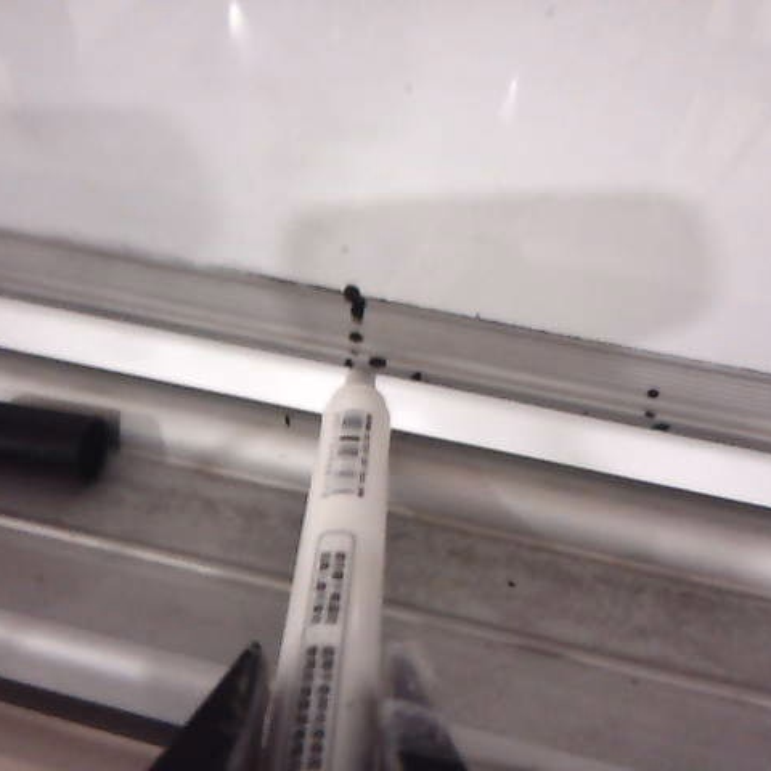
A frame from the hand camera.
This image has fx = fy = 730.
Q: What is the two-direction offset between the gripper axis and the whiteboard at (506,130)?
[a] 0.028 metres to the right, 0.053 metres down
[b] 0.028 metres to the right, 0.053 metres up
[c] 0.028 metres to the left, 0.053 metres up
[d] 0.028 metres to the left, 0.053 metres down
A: b
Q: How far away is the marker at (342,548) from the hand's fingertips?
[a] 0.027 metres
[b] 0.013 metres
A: a
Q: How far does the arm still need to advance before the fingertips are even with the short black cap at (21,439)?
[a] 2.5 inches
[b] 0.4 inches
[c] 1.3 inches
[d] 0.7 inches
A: a
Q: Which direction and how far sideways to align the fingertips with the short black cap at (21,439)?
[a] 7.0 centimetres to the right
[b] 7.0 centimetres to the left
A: b
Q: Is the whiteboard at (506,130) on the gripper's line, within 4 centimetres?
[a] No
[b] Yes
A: a
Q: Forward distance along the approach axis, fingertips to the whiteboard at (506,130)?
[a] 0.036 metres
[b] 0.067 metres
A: b
